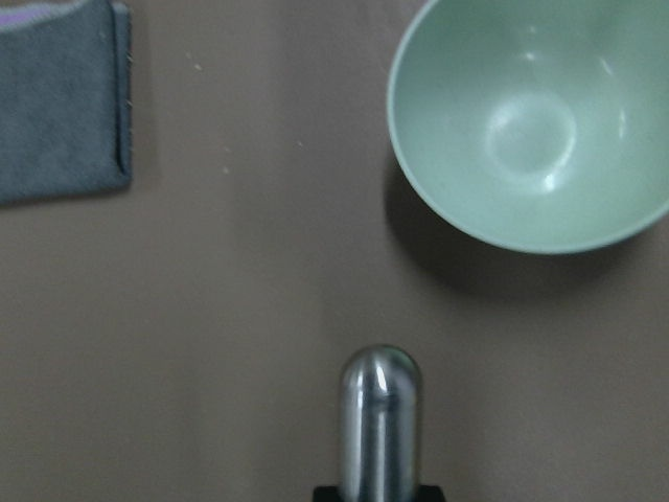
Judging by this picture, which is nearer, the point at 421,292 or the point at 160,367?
the point at 421,292

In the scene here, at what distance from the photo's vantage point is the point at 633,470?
0.236m

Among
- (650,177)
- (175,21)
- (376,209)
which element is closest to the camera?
(650,177)

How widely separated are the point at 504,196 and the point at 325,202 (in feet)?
0.313

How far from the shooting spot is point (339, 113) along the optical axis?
0.275m

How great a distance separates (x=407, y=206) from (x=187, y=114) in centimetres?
14.3

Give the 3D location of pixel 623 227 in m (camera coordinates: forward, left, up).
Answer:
(0.198, -0.118, 0.009)

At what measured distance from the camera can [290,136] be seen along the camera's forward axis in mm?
279

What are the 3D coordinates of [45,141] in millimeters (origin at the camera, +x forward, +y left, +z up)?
(296, 178, 66)

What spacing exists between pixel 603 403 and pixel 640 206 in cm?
10.2

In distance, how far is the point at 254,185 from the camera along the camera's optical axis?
0.281 meters

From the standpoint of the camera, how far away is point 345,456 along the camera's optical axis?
135 millimetres

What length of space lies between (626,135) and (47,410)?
1.164ft

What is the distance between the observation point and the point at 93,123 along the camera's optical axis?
29.0 centimetres

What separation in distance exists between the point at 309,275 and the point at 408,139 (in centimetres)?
9.5

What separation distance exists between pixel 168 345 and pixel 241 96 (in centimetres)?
15.3

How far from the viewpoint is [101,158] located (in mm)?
285

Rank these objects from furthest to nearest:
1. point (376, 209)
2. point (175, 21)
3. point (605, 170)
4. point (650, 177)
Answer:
point (175, 21), point (376, 209), point (605, 170), point (650, 177)

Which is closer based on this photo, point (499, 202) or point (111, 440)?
point (499, 202)

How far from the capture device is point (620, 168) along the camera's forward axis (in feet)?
0.742

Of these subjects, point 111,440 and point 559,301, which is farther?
point 111,440

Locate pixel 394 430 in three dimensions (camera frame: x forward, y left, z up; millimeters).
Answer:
(131, -16, -49)

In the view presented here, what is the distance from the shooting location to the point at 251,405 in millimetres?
272
